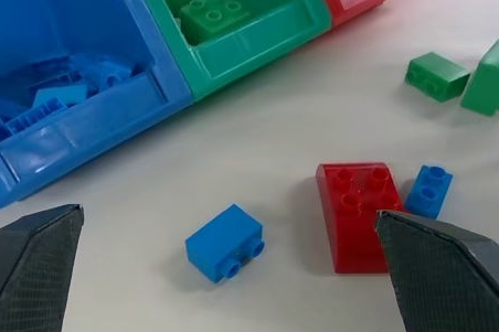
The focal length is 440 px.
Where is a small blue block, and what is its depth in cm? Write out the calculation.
Pixel: (229, 242)
Endpoints: (199, 268), (253, 219)
Apparent size = sqrt((253 - 199)^2 + (268 - 219)^2) = 73 px
Real size ≈ 3.3 cm
Depth = focal length * real size / apparent size = 440 * 3.3 / 73 = 19.9 cm
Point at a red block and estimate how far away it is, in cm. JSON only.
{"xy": [357, 190], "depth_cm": 20.6}
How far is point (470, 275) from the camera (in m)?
0.070
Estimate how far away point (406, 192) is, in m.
0.223
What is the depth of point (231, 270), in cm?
19.2
